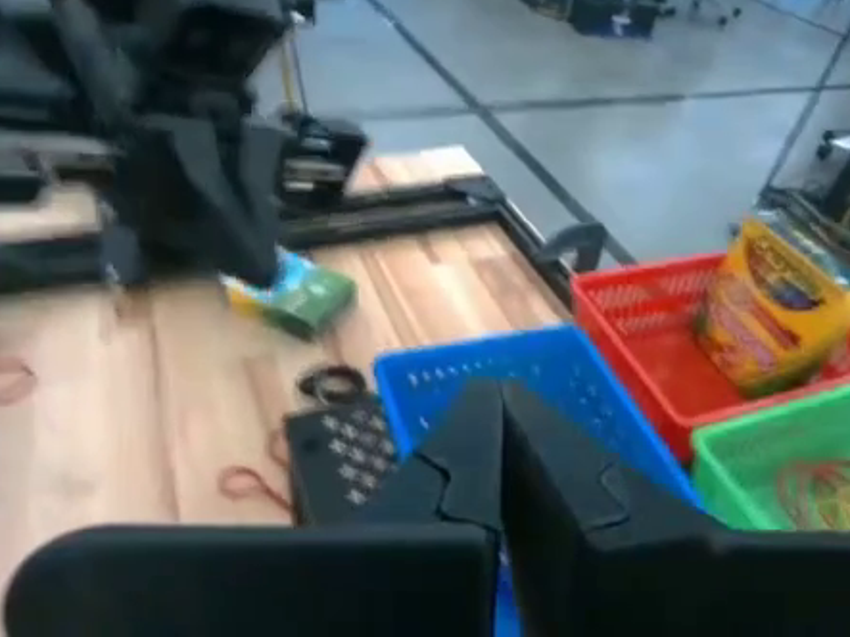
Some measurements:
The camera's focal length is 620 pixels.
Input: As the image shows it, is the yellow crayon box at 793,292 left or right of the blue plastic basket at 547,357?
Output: Right
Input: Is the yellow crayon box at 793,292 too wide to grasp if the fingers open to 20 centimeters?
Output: Nope
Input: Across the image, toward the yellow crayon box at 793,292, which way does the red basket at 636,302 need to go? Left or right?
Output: Right
